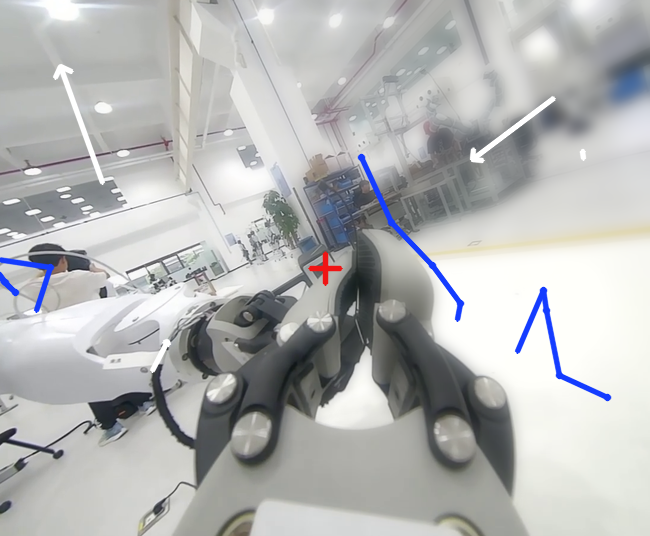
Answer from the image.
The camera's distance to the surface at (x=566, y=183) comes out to 2.92 m.
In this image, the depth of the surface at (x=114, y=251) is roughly 6.75 m.
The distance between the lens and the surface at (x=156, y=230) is 7.09 m.
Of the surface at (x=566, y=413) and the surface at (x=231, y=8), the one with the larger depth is the surface at (x=231, y=8).
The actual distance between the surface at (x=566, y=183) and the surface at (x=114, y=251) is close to 8.71 m.
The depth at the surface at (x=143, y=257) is 6.94 m.
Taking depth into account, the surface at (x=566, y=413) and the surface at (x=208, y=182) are 8.02 m apart.
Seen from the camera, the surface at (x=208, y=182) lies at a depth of 7.17 m.
